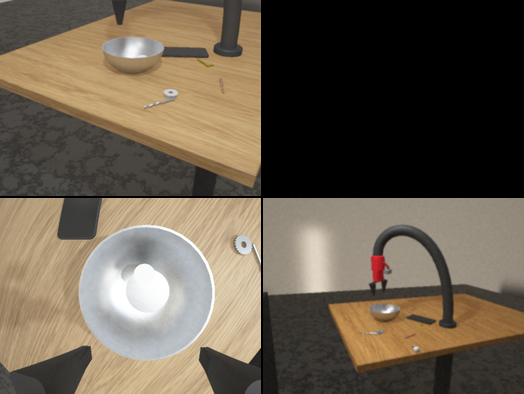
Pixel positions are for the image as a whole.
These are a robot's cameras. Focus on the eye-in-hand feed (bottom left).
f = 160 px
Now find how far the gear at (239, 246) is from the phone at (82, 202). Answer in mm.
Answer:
274 mm
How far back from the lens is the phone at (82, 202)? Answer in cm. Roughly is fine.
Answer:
24 cm
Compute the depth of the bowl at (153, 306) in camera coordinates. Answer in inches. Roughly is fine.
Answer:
10 in
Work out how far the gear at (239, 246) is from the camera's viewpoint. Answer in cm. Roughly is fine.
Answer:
22 cm
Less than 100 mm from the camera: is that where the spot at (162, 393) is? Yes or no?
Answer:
No
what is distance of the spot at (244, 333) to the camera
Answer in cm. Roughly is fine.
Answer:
24 cm
